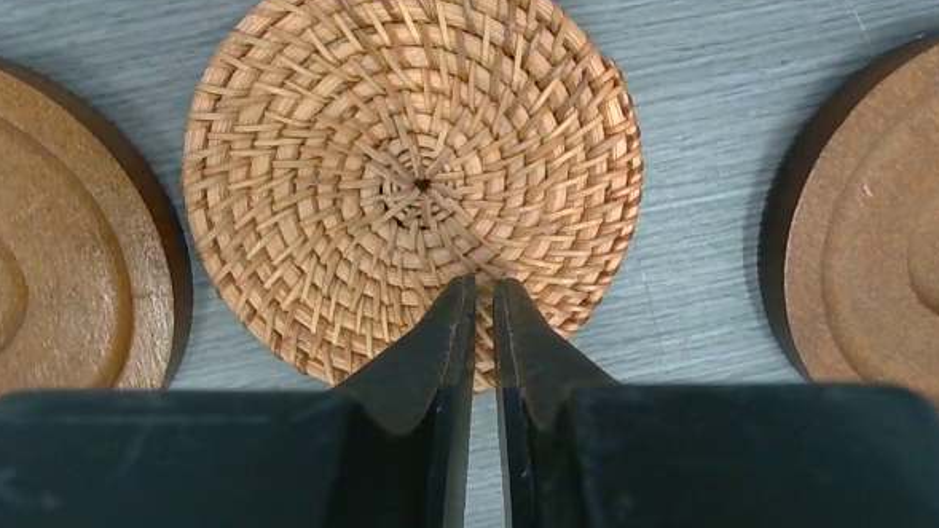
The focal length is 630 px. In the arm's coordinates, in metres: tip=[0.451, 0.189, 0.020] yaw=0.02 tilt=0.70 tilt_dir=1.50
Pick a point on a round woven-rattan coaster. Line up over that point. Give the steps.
Round woven-rattan coaster: at (407, 125)
Going straight down, the gripper lands at: (482, 290)
Error right in the picture ≈ -0.017 m
Error up in the picture ≈ 0.039 m
Picture right, in the arm's axes = (cos(yaw), sin(yaw)) = (cos(0.02), sin(0.02)) = (1.000, 0.020)
Picture up, in the arm's axes = (-sin(yaw), cos(yaw)) = (-0.020, 1.000)
Move = error right × picture right + error up × picture up = -0.017 × (1.000, 0.020) + 0.039 × (-0.020, 1.000) = (-0.018, 0.039) m
New position = tip + move = (0.451, 0.189) + (-0.018, 0.039) = (0.433, 0.228) m
Length of the move = √((-0.018)² + 0.039²) = 0.043 m
Lined up before moving (within 0.02 m)? 0.043 ≥ 0.02, so no
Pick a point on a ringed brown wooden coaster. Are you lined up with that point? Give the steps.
Ringed brown wooden coaster: at (885, 256)
Going straight down, the gripper lands at: (482, 290)
Error right in the picture ≈ 0.101 m
Error up in the picture ≈ 0.007 m
Picture right, in the arm's axes = (cos(yaw), sin(yaw)) = (cos(0.02), sin(0.02)) = (1.000, 0.020)
Picture up, in the arm's axes = (-sin(yaw), cos(yaw)) = (-0.020, 1.000)
Move = error right × picture right + error up × picture up = 0.101 × (1.000, 0.020) + 0.007 × (-0.020, 1.000) = (0.101, 0.009) m
New position = tip + move = (0.451, 0.189) + (0.101, 0.009) = (0.552, 0.198) m
Length of the move = √(0.101² + 0.009²) = 0.101 m
Lined up (within 0.02 m)? 0.101 ≥ 0.02, so no
